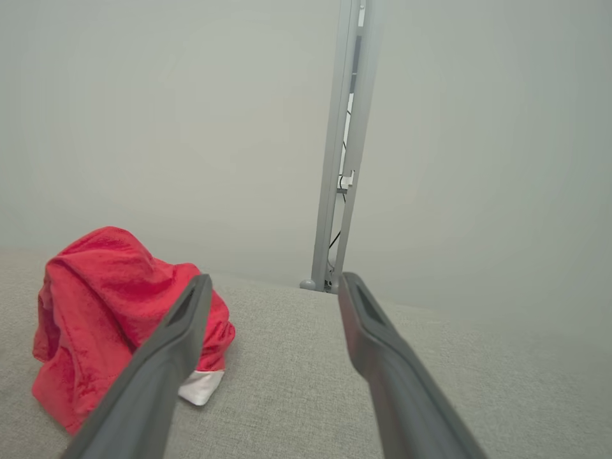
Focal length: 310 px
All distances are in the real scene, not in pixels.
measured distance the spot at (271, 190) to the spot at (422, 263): 35.7 centimetres.
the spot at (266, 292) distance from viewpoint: 42.9 centimetres.
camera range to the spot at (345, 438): 21.9 centimetres.
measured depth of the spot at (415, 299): 72.5 centimetres.
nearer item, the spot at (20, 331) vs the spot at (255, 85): The spot at (20, 331).
